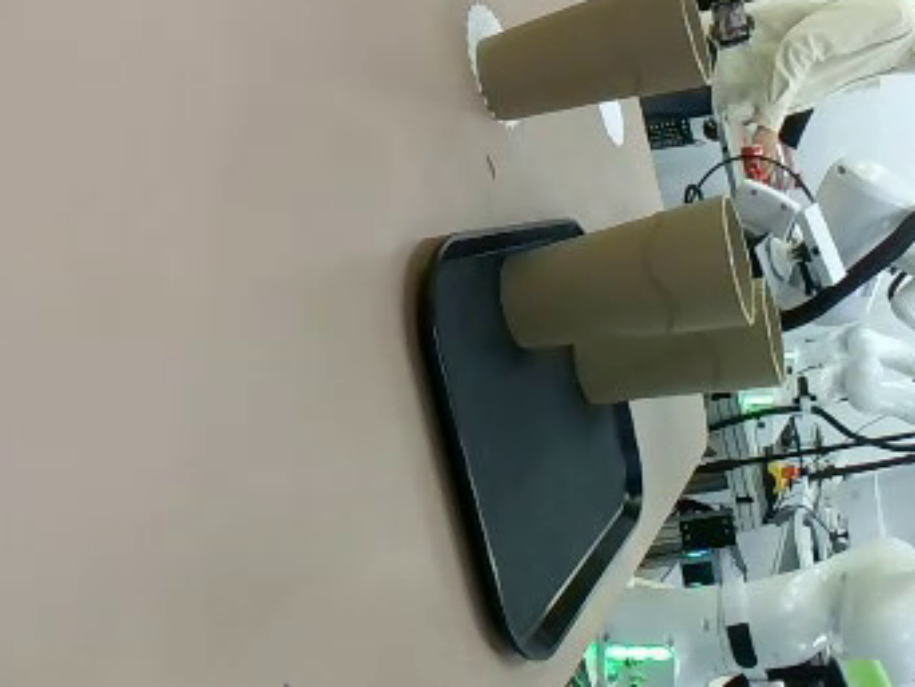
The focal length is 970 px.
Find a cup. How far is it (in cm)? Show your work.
Position in the image: (630, 44)
Opposite edges: (582, 4), (599, 102)
Apparent size = sqrt((599 - 582)**2 + (102 - 4)**2) = 99 px
Actual size ~ 7.1 cm
Distance = focal length * actual size / apparent size = 970 * 7.1 / 99 = 69.6 cm
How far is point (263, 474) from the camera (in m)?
0.371
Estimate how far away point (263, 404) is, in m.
0.380
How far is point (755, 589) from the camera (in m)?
1.076
